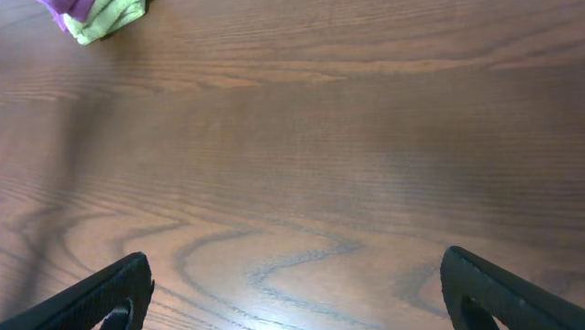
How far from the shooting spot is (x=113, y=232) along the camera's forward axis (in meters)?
0.37

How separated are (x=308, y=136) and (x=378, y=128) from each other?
0.07 meters

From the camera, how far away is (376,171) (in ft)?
0.95

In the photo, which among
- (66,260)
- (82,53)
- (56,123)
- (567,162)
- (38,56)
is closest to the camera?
(567,162)

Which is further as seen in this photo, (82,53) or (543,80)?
(82,53)

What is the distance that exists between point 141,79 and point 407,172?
40.9 centimetres

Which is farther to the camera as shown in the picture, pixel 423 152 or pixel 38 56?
pixel 38 56

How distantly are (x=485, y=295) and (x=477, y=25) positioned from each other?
1.072 ft

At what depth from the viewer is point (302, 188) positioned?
310 mm

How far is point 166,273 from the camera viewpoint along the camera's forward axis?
1.078ft

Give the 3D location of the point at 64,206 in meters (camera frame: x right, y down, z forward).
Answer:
(-0.325, 0.059, 0.418)

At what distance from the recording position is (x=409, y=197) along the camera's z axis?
0.27 metres

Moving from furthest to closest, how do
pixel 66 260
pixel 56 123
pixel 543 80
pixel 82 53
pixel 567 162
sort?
pixel 82 53 → pixel 56 123 → pixel 66 260 → pixel 543 80 → pixel 567 162

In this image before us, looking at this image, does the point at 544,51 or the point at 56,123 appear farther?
the point at 56,123

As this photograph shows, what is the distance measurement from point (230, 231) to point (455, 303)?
26.3cm

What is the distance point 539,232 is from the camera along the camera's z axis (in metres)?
0.23

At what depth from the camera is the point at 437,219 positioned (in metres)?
0.26

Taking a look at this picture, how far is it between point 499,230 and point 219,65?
1.214 ft

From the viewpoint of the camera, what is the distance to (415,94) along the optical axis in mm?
304

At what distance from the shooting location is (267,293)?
28.5cm

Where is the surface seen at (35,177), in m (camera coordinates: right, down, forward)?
(-0.405, 0.020, 0.462)

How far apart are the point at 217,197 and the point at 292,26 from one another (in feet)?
0.79

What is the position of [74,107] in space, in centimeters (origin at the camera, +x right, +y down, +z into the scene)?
(-36.5, -9.6, 49.1)
